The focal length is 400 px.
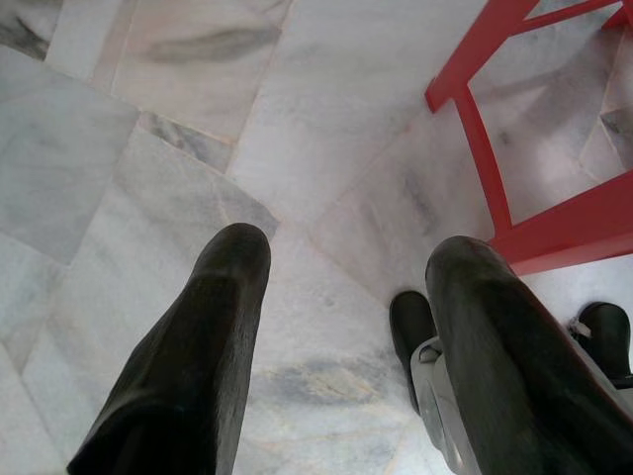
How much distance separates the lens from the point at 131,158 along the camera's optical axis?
72.1cm

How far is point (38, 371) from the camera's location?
2.368 feet

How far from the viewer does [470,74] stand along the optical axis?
1.655 ft

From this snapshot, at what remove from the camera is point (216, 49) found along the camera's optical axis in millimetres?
711

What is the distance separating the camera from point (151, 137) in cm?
71.8

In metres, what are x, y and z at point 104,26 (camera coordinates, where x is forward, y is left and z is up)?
(0.750, 0.408, 0.400)

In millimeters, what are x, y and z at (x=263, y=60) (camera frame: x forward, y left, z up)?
(699, 99, 310)

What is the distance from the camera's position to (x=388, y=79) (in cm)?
66.9

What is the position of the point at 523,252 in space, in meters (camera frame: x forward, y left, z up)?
(0.477, -0.244, -0.018)

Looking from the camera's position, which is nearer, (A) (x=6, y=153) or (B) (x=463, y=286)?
(B) (x=463, y=286)

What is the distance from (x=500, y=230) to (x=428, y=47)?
34.2 centimetres

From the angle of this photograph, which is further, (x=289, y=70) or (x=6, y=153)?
(x=6, y=153)

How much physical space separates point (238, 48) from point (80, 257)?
1.550 feet

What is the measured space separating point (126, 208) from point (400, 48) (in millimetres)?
553

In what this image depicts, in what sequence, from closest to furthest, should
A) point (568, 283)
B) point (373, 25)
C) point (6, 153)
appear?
1. point (568, 283)
2. point (373, 25)
3. point (6, 153)

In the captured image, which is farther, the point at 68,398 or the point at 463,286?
the point at 68,398

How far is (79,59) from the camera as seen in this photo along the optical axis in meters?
0.755

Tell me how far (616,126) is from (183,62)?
0.734 meters

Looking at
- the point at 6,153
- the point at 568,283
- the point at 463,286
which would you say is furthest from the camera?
the point at 6,153

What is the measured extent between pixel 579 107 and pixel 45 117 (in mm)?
948

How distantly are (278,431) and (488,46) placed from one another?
2.052 feet

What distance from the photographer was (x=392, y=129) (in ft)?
2.172

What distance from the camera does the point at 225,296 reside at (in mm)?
70
